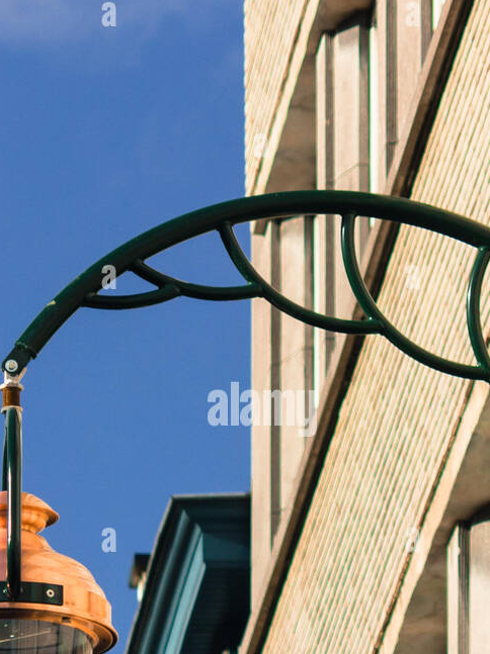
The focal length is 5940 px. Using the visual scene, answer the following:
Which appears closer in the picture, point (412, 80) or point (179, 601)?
point (412, 80)

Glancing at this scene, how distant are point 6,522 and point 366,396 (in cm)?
1508

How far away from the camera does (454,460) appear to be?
26709 mm

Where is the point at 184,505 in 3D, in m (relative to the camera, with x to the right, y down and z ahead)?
(-0.45, 1.33, 44.23)

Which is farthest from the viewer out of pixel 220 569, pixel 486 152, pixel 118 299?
pixel 220 569

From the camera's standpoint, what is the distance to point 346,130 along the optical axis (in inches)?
1369

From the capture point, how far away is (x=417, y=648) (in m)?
29.1

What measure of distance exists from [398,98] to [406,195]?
2.13 meters

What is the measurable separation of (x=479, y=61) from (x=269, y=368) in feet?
41.4

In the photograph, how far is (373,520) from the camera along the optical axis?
3069cm

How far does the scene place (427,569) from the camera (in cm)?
2818

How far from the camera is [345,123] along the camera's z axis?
34814mm

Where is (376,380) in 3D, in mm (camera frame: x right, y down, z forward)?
(679, 278, 30781)

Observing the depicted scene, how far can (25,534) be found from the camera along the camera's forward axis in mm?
16181

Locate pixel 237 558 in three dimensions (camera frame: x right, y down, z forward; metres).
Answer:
(-0.06, 1.75, 44.79)

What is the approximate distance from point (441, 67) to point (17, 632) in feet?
40.7

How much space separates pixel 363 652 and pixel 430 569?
2636 mm

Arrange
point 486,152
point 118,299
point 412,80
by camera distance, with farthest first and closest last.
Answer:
point 412,80, point 486,152, point 118,299

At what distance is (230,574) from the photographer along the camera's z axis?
148 ft

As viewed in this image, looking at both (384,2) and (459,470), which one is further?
(384,2)

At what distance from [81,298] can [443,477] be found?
1153 centimetres

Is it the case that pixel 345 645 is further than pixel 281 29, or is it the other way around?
pixel 281 29

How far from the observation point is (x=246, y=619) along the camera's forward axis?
47242mm
